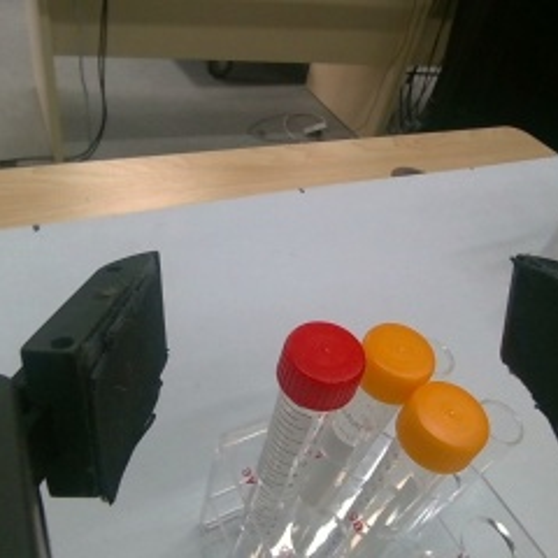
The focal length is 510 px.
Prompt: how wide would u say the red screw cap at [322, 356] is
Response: 0.8 inches.

